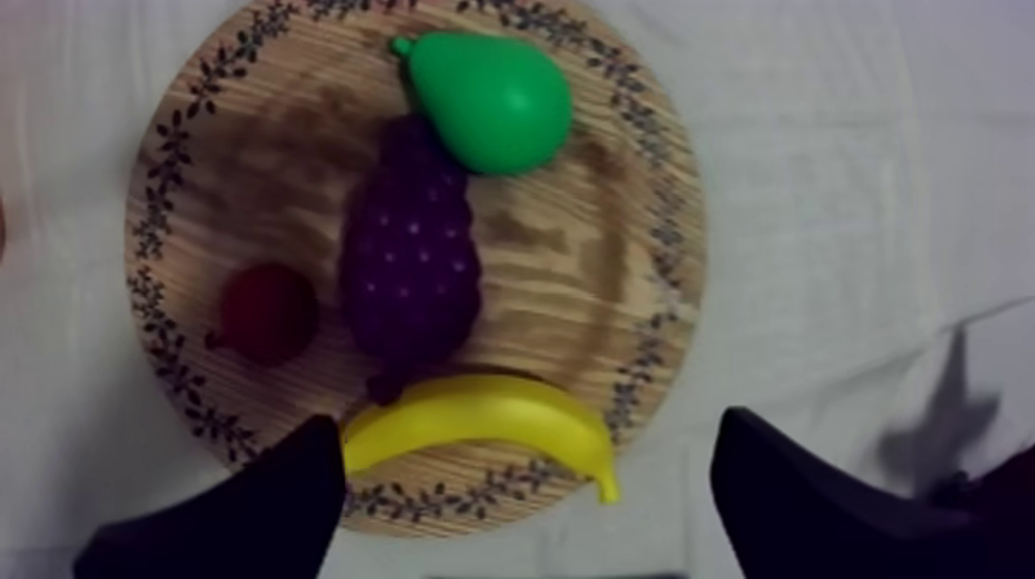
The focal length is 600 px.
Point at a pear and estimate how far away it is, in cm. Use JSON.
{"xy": [490, 83], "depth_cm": 25.2}
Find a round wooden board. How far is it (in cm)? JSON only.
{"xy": [282, 99], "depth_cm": 28.7}
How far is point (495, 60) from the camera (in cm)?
25.3
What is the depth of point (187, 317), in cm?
28.7
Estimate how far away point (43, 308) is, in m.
0.274
